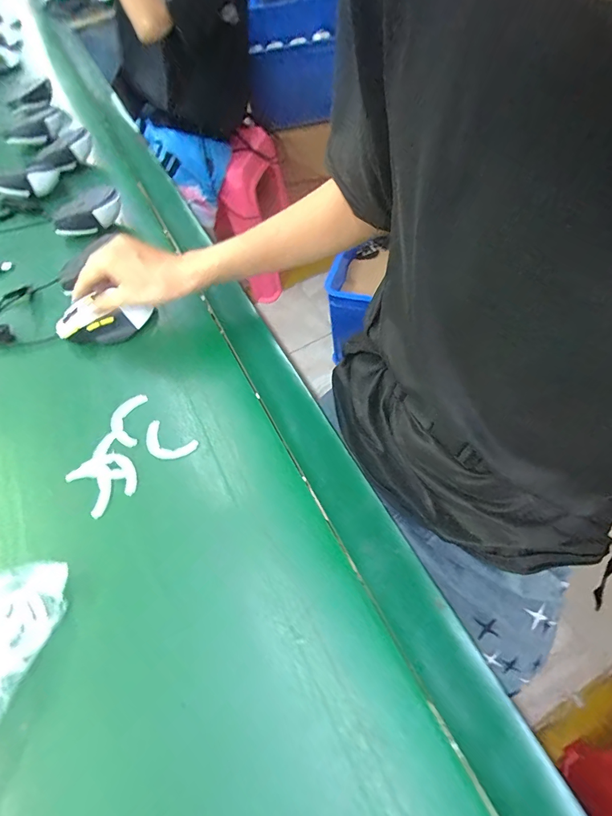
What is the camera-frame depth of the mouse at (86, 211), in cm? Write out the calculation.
Opposite edges: (54, 228), (120, 199)
True span parallel to the image plane: about 11.6 cm
Apparent span = sqrt((120 - 54)^2 + (228 - 199)^2) = 72 px
Focal length: about 390 px
Distance from the camera = focal length * true span / apparent span = 390 * 11.6 / 72 = 62.8 cm
